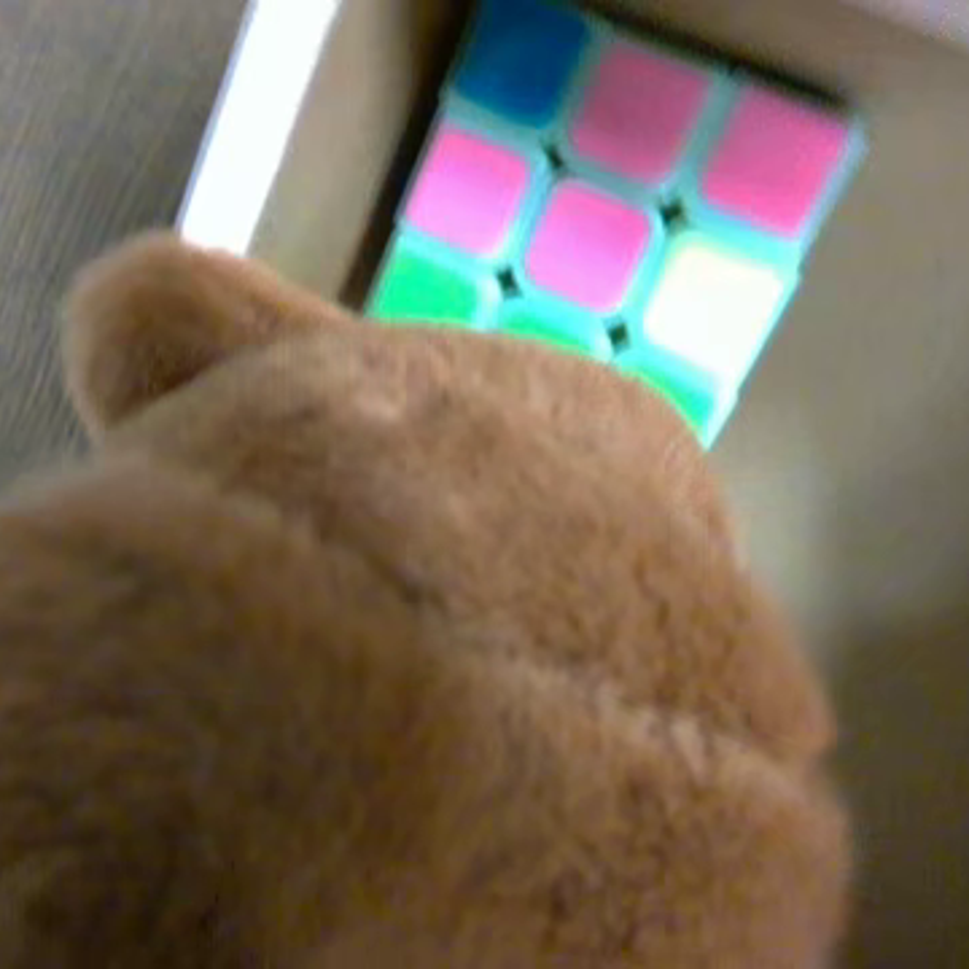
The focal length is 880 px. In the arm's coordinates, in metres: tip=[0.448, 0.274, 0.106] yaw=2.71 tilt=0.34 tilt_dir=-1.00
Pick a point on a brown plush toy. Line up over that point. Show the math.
Brown plush toy: at (348, 695)
Where the gripper would land: (542, 517)
Error right in the image ≈ 0.003 m
Error up in the image ≈ 0.025 m, ignoring height (the point only appears below the landing spot because of the viewpoint)
Image right, in the arm's axes = (cos(yaw), sin(yaw)) = (cos(2.71), sin(2.71)) = (-0.908, 0.418)
Image up, in the arm's axes = (-sin(yaw), cos(yaw)) = (-0.418, -0.908)
Move = error right × image right + error up × image up = 0.003 × (-0.908, 0.418) + 0.025 × (-0.418, -0.908) = (-0.013, -0.021) m
Goal = tip + move = (0.448, 0.274) + (-0.013, -0.021) = (0.435, 0.253) m
Length of the move = √((-0.013)² + (-0.021)²) = 0.025 m
Lined up to begin with (within 0.02 m)? 0.025 ≥ 0.02, so no
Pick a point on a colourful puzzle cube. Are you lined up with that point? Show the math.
Colourful puzzle cube: at (631, 176)
Where the gripper would land: (542, 517)
Error right in the image ≈ 0.017 m
Error up in the image ≈ 0.070 m
Image right, in the arm's axes = (cos(yaw), sin(yaw)) = (cos(2.71), sin(2.71)) = (-0.908, 0.418)
Image up, in the arm's axes = (-sin(yaw), cos(yaw)) = (-0.418, -0.908)
Move = error right × image right + error up × image up = 0.017 × (-0.908, 0.418) + 0.070 × (-0.418, -0.908) = (-0.045, -0.056) m
Goal = tip + move = (0.448, 0.274) + (-0.045, -0.056) = (0.403, 0.218) m
Length of the move = √((-0.045)² + (-0.056)²) = 0.072 m
Lined up (within 0.02 m)? 0.072 ≥ 0.02, so no
